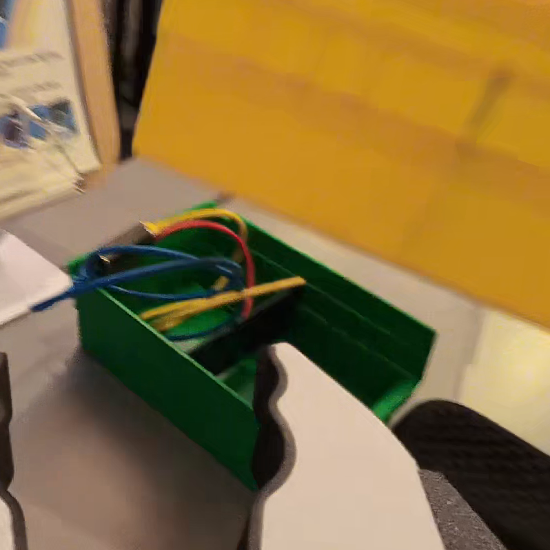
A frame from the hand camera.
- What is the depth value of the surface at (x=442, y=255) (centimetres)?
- Approximately 26.2 cm.
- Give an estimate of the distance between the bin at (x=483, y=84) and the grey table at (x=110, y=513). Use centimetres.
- Around 36.6 cm.
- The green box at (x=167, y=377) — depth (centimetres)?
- I'd say 47.0 cm.
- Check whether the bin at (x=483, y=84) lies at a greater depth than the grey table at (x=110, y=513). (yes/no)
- No.
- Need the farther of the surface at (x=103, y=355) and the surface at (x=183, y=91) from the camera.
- Probably the surface at (x=103, y=355).
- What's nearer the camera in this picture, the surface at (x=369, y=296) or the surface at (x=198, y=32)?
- The surface at (x=198, y=32), by the look of it.
